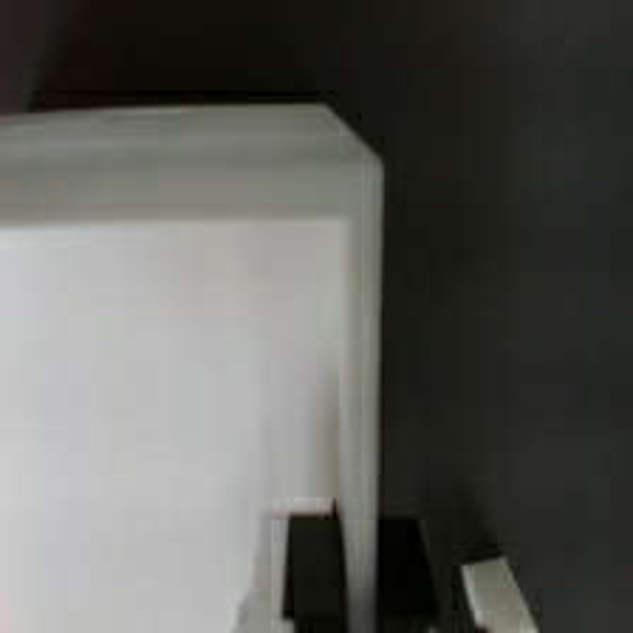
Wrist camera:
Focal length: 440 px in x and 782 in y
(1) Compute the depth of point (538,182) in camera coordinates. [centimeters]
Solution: About 18.2 cm.
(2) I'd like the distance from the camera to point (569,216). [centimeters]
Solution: It's 18.5 cm away.
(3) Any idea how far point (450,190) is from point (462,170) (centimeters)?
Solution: Roughly 0.6 cm in a straight line.
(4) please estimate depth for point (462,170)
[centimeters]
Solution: Close to 18.0 cm.
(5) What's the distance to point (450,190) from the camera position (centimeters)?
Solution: 18.1 cm or so.
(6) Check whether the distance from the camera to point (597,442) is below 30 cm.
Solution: Yes
